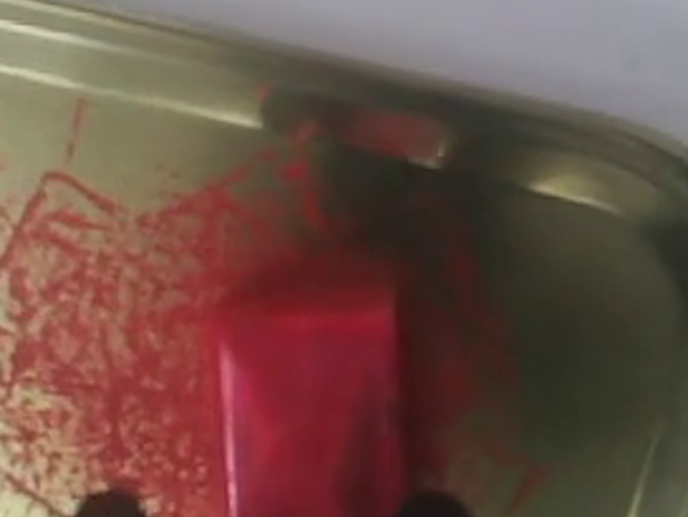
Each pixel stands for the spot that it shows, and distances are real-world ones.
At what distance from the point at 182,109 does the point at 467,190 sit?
36mm

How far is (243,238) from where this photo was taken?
0.15m

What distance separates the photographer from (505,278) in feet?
0.50

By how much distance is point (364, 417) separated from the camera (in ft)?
0.38

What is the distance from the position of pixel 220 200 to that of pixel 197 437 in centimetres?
3.0

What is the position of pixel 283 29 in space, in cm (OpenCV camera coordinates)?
(-0.7, -2.8, 15.1)

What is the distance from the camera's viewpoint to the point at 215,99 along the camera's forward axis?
15.0cm

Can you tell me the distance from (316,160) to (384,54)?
0.049 feet

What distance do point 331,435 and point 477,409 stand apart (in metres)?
0.04

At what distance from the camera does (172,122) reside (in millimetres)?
151

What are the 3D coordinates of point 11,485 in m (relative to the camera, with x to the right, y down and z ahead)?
(-0.043, 0.029, 0.156)

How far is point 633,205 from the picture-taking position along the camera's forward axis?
0.15m

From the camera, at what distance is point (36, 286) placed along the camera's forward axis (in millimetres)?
153

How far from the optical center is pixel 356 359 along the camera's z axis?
0.12 metres

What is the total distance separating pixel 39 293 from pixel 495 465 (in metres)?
0.06

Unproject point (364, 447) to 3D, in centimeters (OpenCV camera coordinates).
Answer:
(0.2, 1.8, 11.7)

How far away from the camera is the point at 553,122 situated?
0.15m

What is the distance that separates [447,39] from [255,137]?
2.6cm
